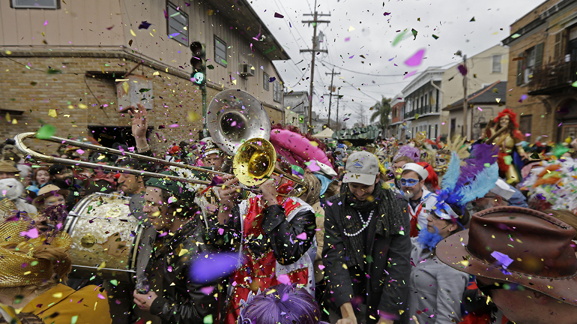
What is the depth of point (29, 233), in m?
1.949
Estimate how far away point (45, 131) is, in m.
1.912
